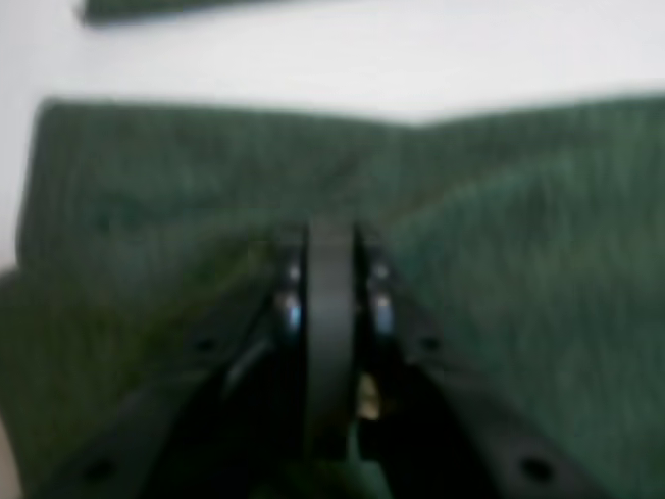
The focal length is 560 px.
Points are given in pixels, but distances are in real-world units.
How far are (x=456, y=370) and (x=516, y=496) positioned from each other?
0.024m

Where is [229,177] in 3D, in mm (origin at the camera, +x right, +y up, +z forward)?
(-29, 20, 160)

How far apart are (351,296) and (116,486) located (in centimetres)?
5.5

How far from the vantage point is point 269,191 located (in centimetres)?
15.9

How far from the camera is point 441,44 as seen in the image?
198 mm

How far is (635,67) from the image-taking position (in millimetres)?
181

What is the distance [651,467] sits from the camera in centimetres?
12.3

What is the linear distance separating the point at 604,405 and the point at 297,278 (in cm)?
7.8

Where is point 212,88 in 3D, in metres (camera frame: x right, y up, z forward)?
(-0.046, 0.062, 0.217)

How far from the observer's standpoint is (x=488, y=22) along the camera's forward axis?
195mm

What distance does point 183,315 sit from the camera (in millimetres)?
149

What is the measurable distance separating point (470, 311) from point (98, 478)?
93 millimetres

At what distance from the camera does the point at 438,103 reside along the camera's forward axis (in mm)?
195

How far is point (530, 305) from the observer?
0.429 feet

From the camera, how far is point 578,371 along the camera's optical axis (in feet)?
0.417

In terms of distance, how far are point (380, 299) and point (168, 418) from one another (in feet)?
0.142

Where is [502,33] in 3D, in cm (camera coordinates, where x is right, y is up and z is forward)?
(5.7, 7.3, 19.4)

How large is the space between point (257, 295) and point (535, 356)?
0.068m
